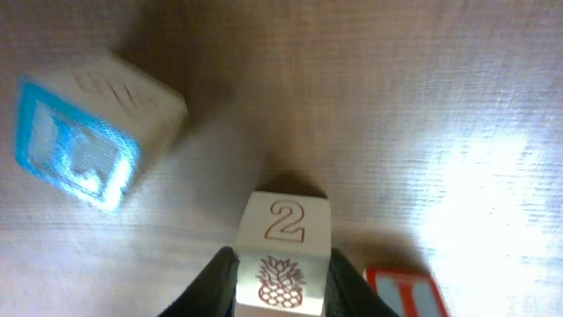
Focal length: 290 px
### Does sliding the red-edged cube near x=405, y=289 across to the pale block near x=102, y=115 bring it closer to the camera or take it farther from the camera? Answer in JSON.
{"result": "closer"}

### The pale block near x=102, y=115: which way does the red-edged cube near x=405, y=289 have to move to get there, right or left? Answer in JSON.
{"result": "left"}

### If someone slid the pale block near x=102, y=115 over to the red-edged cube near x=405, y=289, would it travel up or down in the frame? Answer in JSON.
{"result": "down"}

